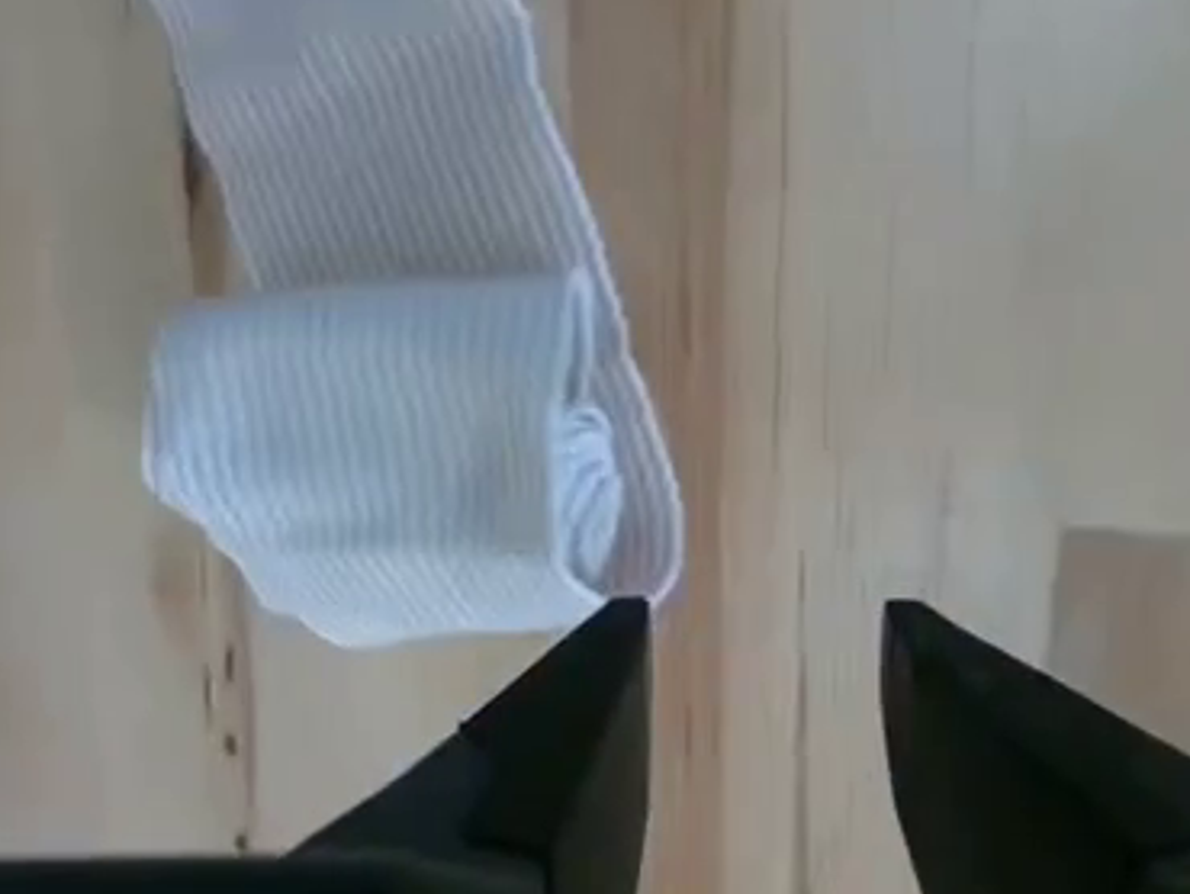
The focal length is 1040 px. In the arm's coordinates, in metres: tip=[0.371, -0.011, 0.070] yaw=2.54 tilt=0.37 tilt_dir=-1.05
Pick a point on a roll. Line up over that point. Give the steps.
Roll: pixel (400, 461)
Where the gripper would land: (881, 486)
Gap right in the picture ≈ -0.075 m
Gap up in the picture ≈ 0.005 m
Picture right, in the arm's axes = (cos(yaw), sin(yaw)) = (cos(2.54), sin(2.54)) = (-0.824, 0.566)
Picture up, in the arm's axes = (-sin(yaw), cos(yaw)) = (-0.566, -0.824)
Move = gap right × picture right + gap up × picture up = -0.075 × (-0.824, 0.566) + 0.005 × (-0.566, -0.824) = (0.059, -0.047) m
New position = tip + move = (0.371, -0.011) + (0.059, -0.047) = (0.430, -0.058) m
Distance to move = √(0.059² + (-0.047)²) = 0.075 m
Lined up already (within 0.02 m)? 0.075 ≥ 0.02, so no
